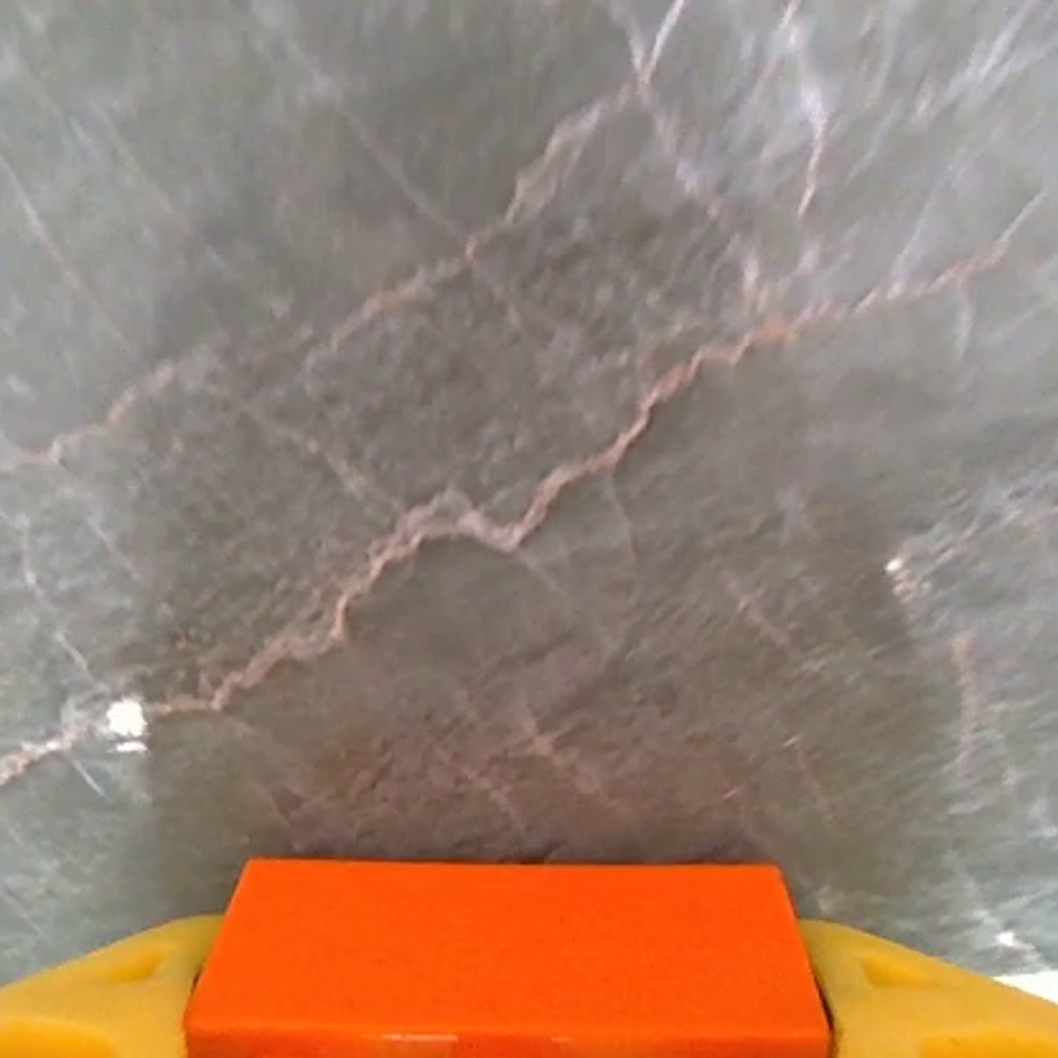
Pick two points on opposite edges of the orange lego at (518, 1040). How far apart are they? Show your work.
Actual size ≈ 4.6 cm
Endpoints: (186, 1040), (827, 1040)
Size in the image = 827 - 186 = 641 px
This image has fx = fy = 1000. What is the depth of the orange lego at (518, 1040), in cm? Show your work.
Distance from the camera = focal length × actual size / size in the image = 1000 × 4.6 / 641 = 7.2 cm
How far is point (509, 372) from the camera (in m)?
0.075
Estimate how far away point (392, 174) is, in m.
0.070
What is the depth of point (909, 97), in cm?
6.7
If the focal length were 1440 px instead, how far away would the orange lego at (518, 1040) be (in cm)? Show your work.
Distance from the camera = focal length × actual size / size in the image = 1440 × 4.6 / 641 = 10.3 cm
